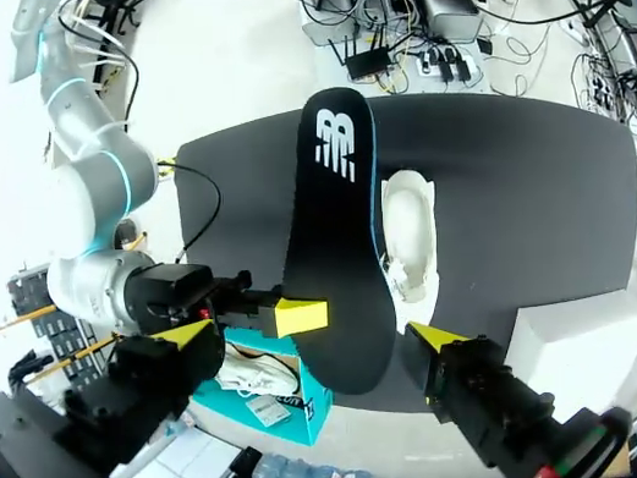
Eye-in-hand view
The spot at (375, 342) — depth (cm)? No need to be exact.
19 centimetres
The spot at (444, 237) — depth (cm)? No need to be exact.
42 centimetres
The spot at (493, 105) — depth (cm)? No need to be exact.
34 centimetres
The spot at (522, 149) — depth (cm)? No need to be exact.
33 centimetres
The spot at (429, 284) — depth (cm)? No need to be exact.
36 centimetres
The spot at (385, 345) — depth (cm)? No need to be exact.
19 centimetres
